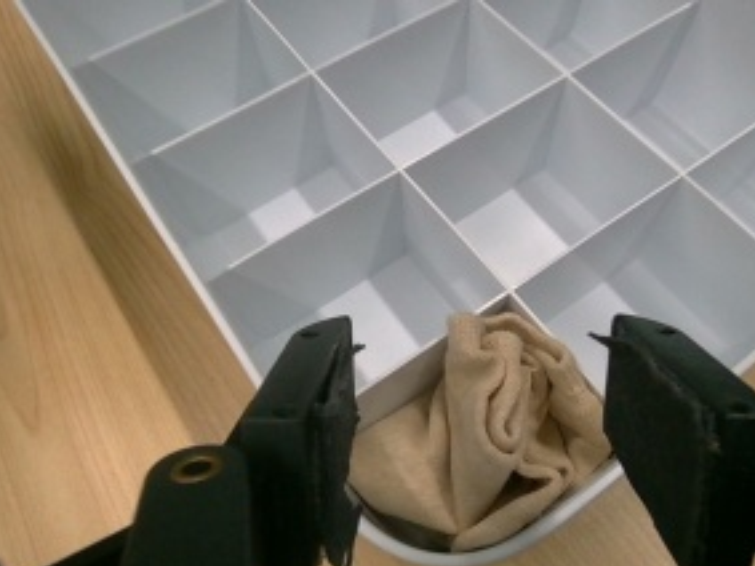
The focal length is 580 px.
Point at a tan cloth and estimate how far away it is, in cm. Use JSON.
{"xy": [468, 460], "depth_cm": 16.1}
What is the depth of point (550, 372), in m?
0.173
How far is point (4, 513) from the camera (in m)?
0.216
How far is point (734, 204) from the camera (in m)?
0.263
